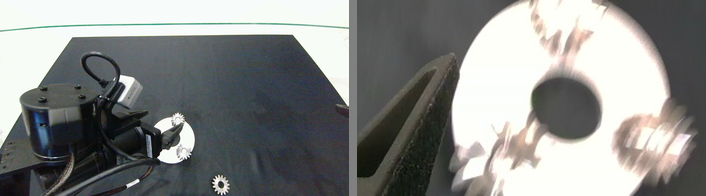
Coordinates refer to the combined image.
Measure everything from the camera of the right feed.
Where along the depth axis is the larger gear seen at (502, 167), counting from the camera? 231mm
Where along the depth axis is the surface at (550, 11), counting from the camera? 230mm
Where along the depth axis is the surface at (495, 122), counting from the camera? 232mm
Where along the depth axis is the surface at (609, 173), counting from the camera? 240mm
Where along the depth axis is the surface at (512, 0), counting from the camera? 249mm
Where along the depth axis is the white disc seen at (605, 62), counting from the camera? 249mm
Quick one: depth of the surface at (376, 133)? 93mm
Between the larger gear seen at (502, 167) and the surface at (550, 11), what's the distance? 99mm
